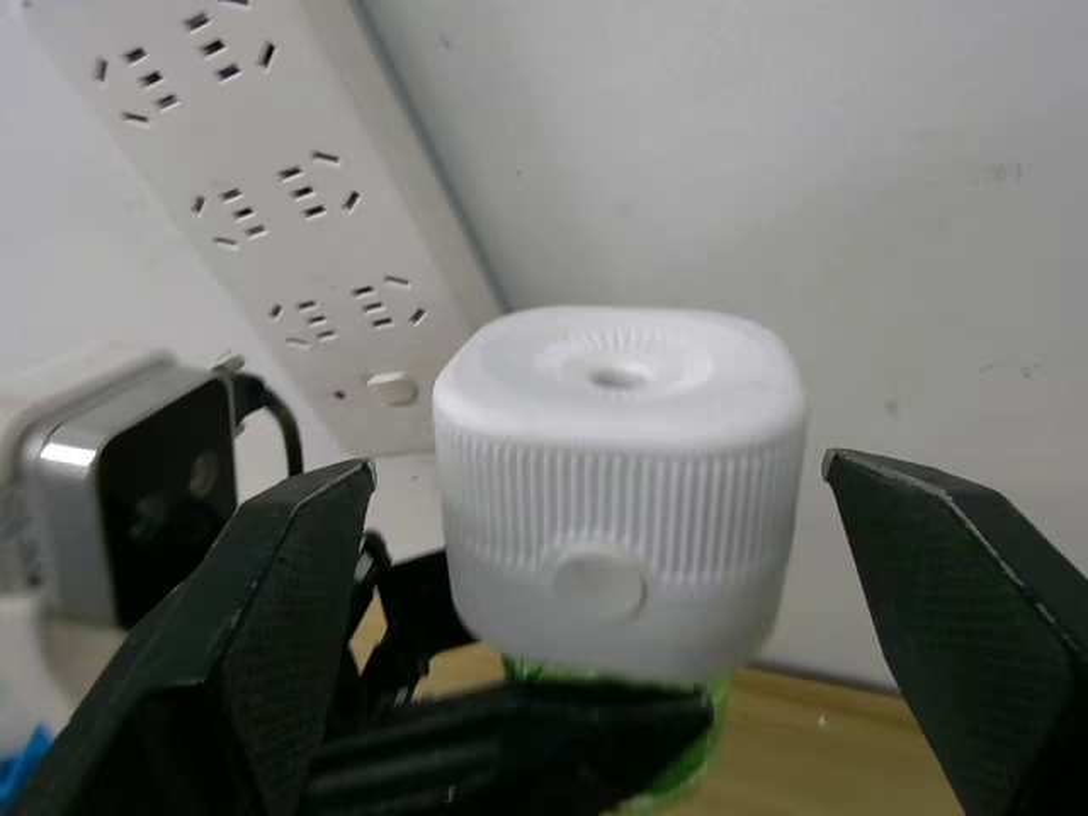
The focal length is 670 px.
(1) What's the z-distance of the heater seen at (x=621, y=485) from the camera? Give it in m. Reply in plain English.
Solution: It's about 0.088 m away.
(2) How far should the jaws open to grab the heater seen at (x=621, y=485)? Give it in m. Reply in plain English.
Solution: roughly 0.053 m
